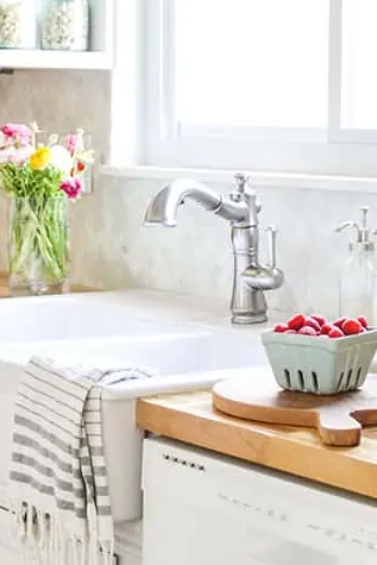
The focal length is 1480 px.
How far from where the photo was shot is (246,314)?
2.75 metres

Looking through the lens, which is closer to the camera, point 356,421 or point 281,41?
point 356,421

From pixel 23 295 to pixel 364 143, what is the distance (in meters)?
0.85

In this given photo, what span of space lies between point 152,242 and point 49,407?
3.74ft

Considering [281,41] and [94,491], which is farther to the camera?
[281,41]

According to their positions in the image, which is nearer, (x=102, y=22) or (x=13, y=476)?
(x=13, y=476)

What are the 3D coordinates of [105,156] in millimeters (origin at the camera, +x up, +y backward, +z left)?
(288, -3366, 190)

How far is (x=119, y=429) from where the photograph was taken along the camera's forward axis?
209cm

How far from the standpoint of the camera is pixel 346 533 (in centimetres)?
172

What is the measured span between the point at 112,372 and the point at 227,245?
907 millimetres

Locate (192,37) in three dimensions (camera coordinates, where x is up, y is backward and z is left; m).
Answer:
(0.54, -3.26, -0.01)

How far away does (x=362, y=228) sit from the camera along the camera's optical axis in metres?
2.54

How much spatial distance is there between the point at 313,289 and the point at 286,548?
1.08 meters

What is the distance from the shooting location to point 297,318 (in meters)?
2.08

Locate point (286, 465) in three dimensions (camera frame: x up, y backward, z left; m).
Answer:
(-0.23, -1.83, -0.12)

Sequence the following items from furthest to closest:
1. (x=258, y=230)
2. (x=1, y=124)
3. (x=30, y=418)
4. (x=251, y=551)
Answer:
(x=1, y=124) > (x=258, y=230) > (x=30, y=418) > (x=251, y=551)

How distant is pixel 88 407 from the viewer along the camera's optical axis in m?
2.07

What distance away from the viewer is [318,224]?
9.27ft

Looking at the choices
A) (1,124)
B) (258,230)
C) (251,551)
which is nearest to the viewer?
(251,551)

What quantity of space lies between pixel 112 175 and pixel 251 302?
704mm

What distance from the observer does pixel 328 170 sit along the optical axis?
114 inches

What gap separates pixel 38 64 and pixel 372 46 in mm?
829

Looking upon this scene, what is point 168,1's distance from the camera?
10.8 feet
